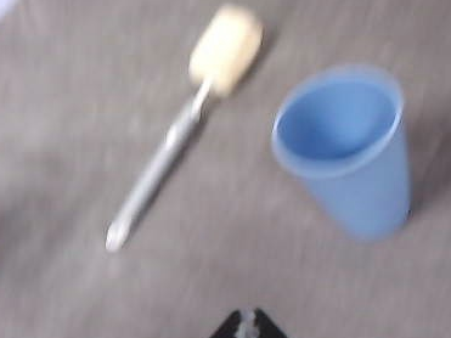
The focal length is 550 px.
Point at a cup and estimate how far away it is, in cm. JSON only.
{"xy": [339, 134], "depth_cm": 39.8}
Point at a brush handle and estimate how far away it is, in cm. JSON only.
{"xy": [180, 131], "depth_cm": 54.9}
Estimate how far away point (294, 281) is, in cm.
41.6
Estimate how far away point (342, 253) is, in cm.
41.3
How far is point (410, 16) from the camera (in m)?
0.516
